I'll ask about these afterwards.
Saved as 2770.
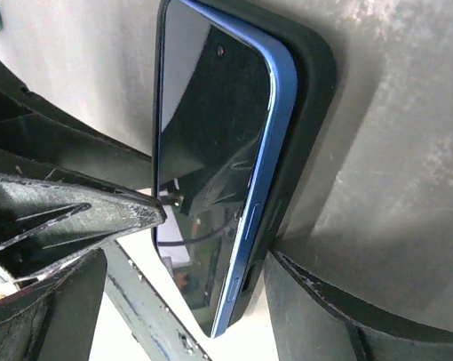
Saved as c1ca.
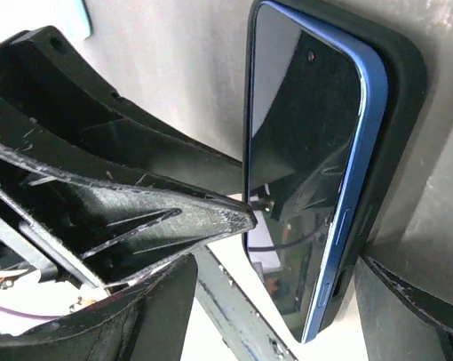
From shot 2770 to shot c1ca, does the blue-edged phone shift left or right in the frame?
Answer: right
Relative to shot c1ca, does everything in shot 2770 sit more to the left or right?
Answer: left
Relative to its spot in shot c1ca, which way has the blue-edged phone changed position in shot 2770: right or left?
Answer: left
